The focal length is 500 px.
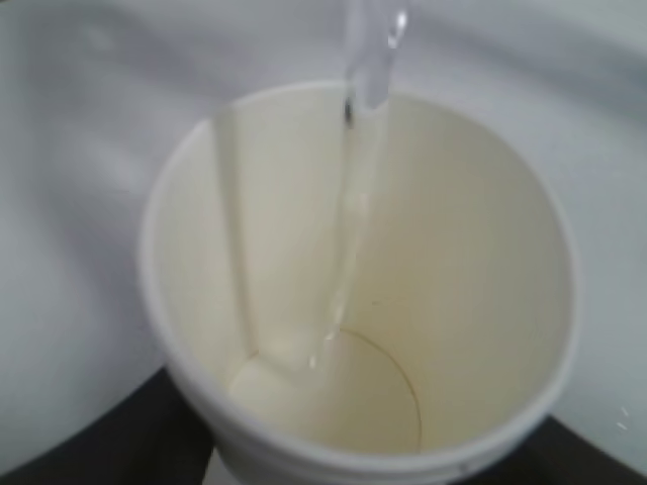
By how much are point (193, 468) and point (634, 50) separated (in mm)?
439

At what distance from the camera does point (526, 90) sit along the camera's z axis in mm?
335

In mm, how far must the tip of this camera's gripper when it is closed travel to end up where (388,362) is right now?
49

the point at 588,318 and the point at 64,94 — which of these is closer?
the point at 588,318

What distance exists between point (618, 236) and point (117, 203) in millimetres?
248

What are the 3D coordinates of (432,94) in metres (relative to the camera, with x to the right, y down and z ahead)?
(0.070, -0.084, 0.319)

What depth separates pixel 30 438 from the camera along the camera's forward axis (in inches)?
6.44

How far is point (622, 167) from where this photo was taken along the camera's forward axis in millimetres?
295

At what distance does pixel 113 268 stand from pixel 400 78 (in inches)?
8.47

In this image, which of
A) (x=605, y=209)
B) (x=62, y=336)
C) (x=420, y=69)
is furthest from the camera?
(x=420, y=69)

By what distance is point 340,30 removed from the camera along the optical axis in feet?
1.170

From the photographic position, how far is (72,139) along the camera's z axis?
0.833ft

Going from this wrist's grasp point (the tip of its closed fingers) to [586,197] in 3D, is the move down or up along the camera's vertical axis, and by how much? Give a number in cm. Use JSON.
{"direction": "up", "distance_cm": 4.7}

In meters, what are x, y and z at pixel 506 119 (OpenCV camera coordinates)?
(0.114, -0.066, 0.312)

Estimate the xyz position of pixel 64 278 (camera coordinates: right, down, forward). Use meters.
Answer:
(-0.105, 0.021, 0.203)

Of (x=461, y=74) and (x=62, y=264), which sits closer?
(x=62, y=264)

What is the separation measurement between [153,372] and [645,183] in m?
0.279

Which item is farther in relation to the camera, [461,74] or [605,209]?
[461,74]

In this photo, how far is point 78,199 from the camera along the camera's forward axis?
230 mm

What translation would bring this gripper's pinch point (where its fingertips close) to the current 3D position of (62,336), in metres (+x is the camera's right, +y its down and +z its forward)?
(-0.099, 0.010, 0.066)

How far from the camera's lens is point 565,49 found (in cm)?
37.9

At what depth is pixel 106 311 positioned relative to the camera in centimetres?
19.5

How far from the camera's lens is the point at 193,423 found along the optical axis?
94mm

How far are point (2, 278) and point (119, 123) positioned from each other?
10.2cm

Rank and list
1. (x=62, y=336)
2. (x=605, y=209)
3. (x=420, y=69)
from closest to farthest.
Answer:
(x=62, y=336) → (x=605, y=209) → (x=420, y=69)

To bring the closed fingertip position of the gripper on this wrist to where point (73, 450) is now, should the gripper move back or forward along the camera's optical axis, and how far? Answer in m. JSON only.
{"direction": "back", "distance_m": 0.049}
